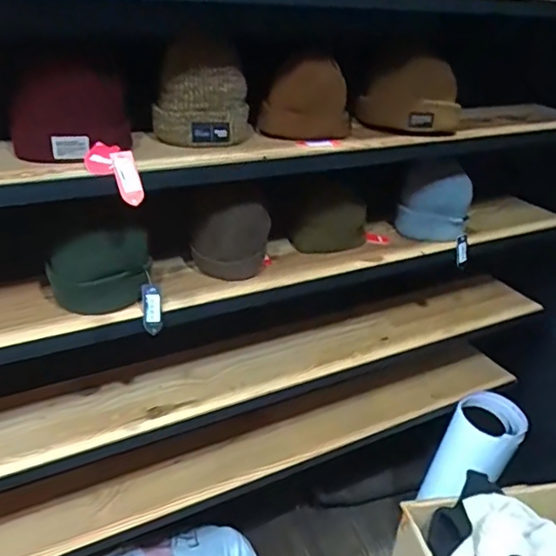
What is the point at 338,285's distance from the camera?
100.5 cm

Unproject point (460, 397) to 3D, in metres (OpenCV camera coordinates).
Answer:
(0.442, 0.289, 1.354)

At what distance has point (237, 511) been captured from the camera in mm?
1735

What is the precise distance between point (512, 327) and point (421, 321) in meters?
0.314

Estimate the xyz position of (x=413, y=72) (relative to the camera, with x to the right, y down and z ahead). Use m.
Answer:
(0.236, -0.356, 0.970)

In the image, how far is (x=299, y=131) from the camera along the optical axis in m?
0.870

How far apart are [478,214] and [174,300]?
732mm

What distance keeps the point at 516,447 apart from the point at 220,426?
680 millimetres

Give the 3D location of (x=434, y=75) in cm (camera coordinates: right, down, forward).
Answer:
(27.3, -35.3, 97.5)

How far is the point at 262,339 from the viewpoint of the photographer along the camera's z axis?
1178 mm

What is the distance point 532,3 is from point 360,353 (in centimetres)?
76.7

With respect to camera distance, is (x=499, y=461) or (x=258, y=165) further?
(x=499, y=461)

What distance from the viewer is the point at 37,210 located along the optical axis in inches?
30.13

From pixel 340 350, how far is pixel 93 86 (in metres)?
0.701

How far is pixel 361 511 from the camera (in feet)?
5.728

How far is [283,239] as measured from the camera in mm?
1028

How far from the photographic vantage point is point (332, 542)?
168.5cm

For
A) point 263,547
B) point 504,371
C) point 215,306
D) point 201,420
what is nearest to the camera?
point 215,306

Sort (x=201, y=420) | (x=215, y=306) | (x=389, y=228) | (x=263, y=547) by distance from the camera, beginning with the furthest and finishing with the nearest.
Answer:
(x=263, y=547) → (x=389, y=228) → (x=201, y=420) → (x=215, y=306)

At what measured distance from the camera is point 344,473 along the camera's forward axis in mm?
1811

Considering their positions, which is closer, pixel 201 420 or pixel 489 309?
pixel 201 420

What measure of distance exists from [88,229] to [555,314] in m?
1.241

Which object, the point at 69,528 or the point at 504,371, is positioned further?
the point at 504,371
